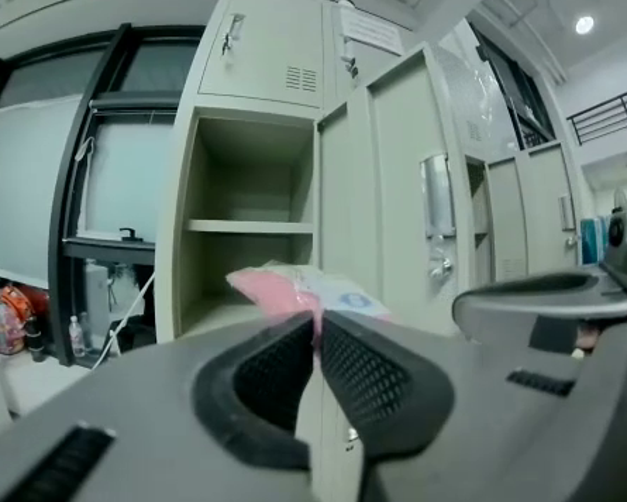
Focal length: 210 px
(1) Find the depth of the surface at (188, 305). Report lengths in inches. Roughly is fine. Answer in JSON.
Solution: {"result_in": 18}
(2) Find the depth of the surface at (145, 253). Report lengths in inches. Roughly is fine. Answer in JSON.
Solution: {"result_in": 34}
(3) Find the depth of the surface at (350, 233). Report lengths in inches. Roughly is fine. Answer in JSON.
Solution: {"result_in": 12}
(4) Find the depth of the surface at (309, 20). Report lengths in inches. Roughly is fine. Answer in JSON.
Solution: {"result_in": 14}
